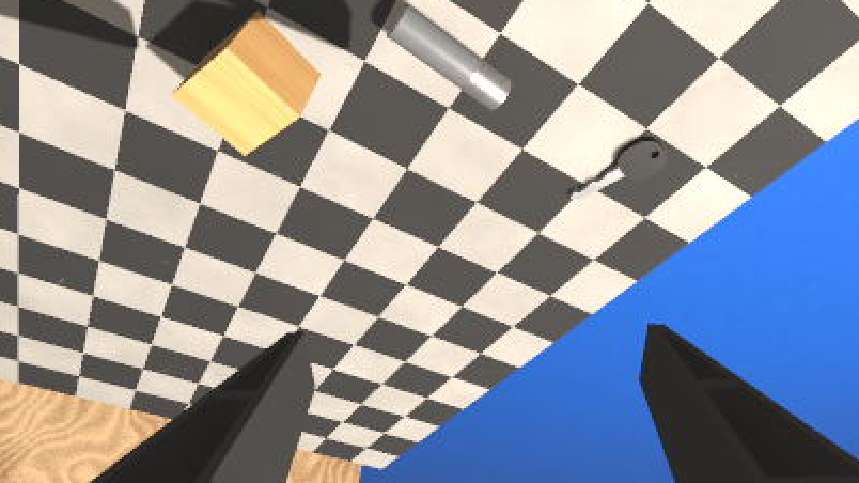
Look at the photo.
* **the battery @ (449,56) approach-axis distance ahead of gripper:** 11 cm
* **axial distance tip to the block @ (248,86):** 10 cm
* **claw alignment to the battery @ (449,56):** 1 cm left, 5 cm up
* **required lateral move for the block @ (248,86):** left
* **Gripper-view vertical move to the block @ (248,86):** up
